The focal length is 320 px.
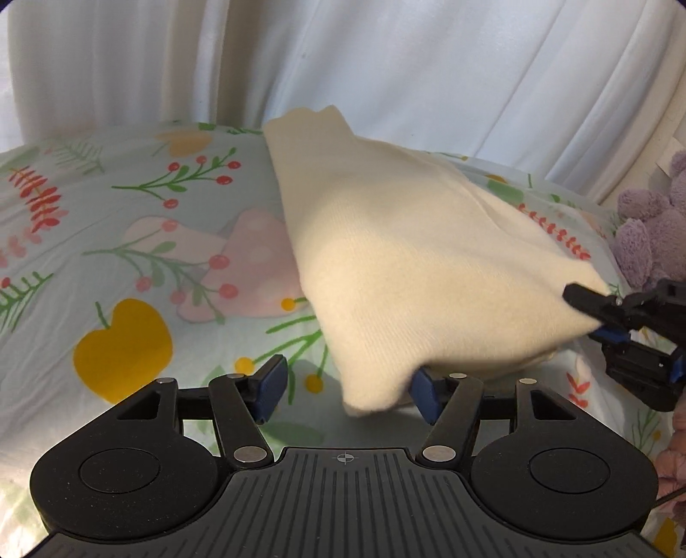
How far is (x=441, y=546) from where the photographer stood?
0.121 ft

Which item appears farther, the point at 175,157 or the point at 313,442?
the point at 175,157

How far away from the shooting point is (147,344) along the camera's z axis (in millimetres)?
153

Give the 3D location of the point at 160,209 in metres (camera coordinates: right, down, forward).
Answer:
(-0.144, -0.058, 0.216)

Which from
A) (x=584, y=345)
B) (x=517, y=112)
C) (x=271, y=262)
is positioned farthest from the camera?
(x=517, y=112)

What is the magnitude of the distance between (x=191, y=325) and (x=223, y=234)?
0.075m

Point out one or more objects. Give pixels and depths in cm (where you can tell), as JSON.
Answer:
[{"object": "floral bed sheet", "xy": [129, 266], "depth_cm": 17.9}, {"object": "cream knit garment", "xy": [407, 257]}, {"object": "purple plush toy", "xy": [652, 231]}, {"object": "white curtain", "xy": [385, 64], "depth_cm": 32.7}]

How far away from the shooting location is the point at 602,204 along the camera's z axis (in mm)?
598

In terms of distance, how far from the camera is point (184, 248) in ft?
0.654

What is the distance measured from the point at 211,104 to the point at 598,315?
16.70 inches

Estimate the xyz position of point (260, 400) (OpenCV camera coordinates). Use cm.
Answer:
(-2.8, 3.8, 10.0)

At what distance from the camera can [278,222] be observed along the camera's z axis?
0.234 m

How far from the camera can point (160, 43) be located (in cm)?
22.3

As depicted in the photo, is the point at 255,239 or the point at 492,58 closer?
the point at 255,239

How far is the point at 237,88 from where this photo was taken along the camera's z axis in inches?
12.13

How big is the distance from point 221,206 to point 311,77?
0.690ft

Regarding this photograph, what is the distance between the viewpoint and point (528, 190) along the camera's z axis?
46.8 centimetres

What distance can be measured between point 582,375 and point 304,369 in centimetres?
24.8
